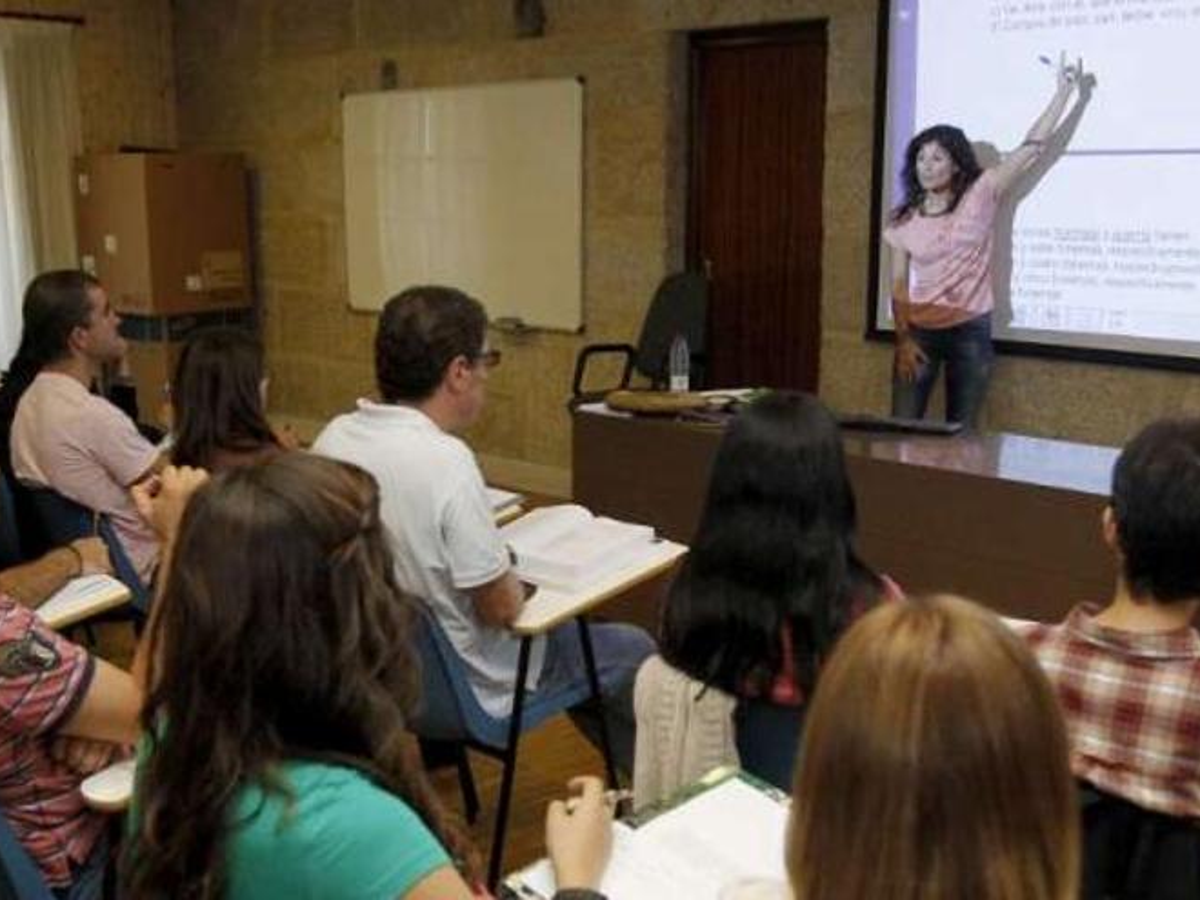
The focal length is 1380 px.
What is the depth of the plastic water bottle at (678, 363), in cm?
484.8
